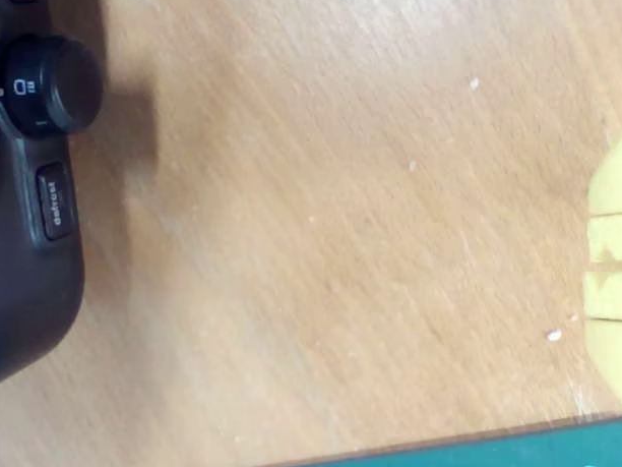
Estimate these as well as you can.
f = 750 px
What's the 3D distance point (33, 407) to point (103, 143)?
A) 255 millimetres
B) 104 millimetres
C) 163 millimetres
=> C
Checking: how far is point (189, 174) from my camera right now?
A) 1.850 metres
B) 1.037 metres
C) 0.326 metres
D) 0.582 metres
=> C
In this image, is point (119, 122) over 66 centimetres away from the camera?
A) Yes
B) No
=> B
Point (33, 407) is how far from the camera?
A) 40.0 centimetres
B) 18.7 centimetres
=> A
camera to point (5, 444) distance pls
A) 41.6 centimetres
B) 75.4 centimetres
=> A
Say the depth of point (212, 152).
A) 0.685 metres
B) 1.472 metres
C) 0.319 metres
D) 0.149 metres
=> C
